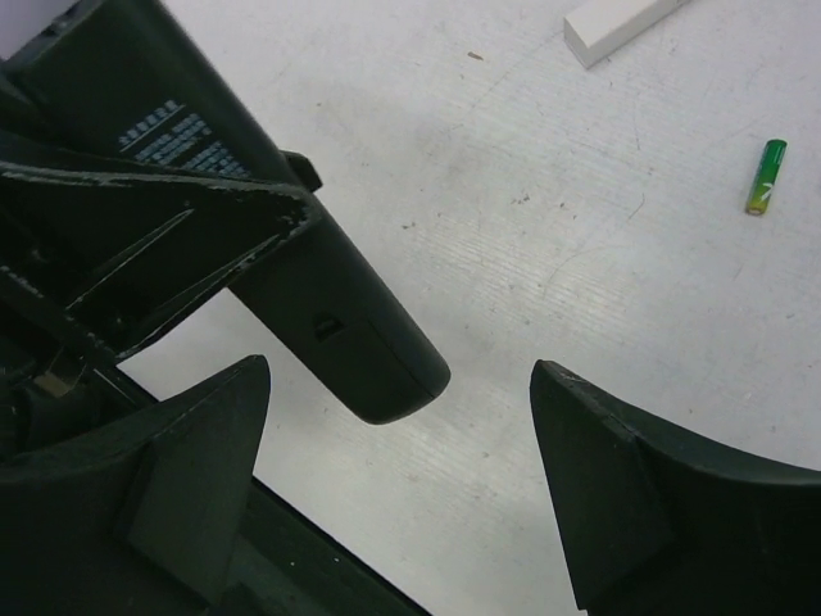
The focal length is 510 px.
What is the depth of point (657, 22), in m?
0.322
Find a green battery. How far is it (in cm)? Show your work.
Position in the image: (776, 148)
Opposite edges: (754, 215), (778, 141)
Size in the image = sqrt((778 - 754)^2 + (215 - 141)^2) = 78 px
Real size: about 4.4 cm
Depth = focal length * real size / size in the image = 510 * 4.4 / 78 = 28.8 cm
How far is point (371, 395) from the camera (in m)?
0.221
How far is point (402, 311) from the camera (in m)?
0.214
